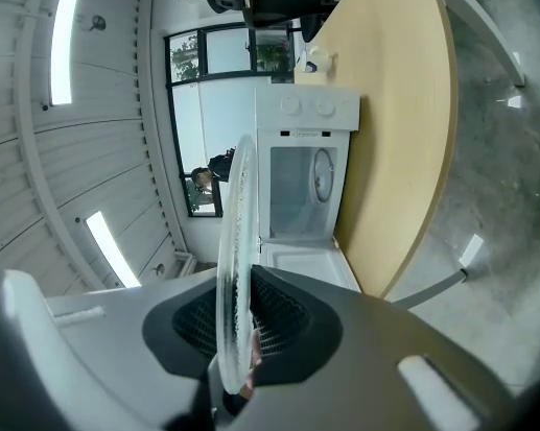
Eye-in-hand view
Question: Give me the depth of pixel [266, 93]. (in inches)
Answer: 10.4

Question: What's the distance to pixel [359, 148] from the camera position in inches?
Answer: 13.7

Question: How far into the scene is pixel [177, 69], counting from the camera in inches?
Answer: 62.2

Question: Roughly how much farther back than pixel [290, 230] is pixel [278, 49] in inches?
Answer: 39.2

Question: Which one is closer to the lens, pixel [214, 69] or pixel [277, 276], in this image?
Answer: pixel [277, 276]

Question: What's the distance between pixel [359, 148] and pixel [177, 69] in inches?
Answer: 116.2

